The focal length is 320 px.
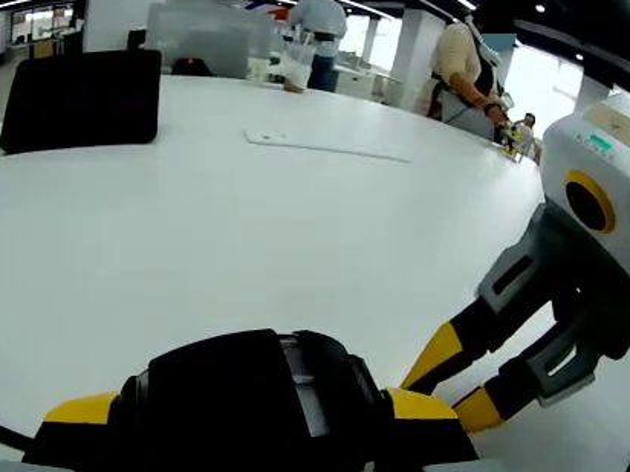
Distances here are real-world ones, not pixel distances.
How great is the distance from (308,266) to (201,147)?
0.244m

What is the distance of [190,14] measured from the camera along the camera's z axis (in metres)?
0.885

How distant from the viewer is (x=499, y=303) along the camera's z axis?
0.480 ft

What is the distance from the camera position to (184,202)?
0.277 metres

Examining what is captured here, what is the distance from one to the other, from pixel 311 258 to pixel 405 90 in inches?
225.60

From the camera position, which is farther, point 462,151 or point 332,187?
point 462,151

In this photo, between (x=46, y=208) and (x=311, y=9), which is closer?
(x=46, y=208)

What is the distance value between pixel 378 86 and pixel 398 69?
0.656 m

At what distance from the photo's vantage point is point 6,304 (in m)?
0.130

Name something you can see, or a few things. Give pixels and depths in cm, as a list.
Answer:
- case (243, 433): 6.5 cm

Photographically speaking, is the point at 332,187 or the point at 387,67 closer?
the point at 332,187

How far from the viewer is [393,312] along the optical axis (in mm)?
236

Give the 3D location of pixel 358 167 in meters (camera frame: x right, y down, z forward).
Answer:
(0.066, -0.101, 0.470)

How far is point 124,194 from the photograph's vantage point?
262 mm

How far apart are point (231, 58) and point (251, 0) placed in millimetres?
5573

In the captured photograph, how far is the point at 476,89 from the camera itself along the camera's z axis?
48.38 inches

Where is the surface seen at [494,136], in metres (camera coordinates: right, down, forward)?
(0.924, -0.495, 1.401)

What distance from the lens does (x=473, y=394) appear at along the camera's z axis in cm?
13.2
